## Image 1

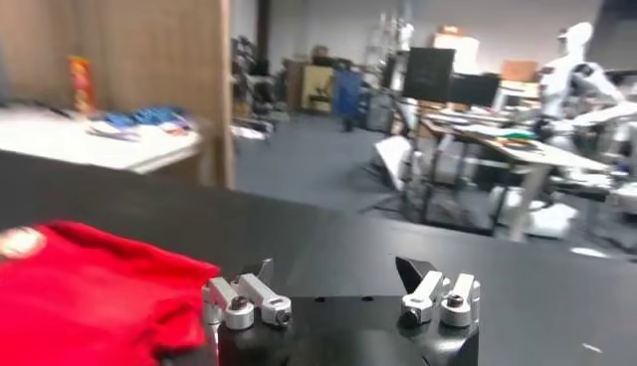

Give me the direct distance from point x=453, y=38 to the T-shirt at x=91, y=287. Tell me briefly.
approx 711.4 cm
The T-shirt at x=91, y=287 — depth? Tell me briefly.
Around 34.1 cm.
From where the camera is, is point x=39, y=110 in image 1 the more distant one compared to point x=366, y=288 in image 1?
yep
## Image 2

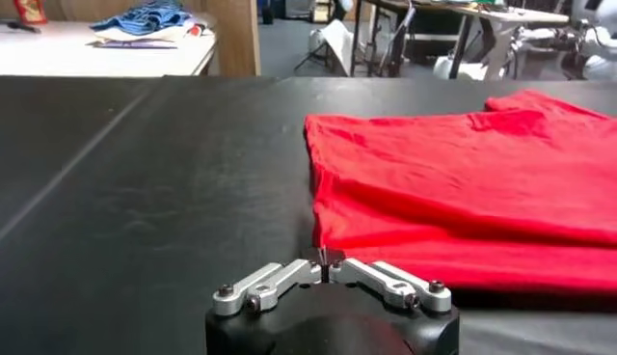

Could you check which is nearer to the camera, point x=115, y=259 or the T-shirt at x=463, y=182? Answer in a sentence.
Pretty sure it's point x=115, y=259.
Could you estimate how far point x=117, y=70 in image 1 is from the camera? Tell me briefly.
Around 141.6 cm.
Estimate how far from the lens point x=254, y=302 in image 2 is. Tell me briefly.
15.2 cm or so.
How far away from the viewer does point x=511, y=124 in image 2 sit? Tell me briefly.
Looks like 43.5 cm.
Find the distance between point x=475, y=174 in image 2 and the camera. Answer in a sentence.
It's 34.2 cm away.
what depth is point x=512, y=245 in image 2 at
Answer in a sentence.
Point x=512, y=245 in image 2 sits about 25.7 cm away.
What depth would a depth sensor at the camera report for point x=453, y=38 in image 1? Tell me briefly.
Approximately 618.6 cm.
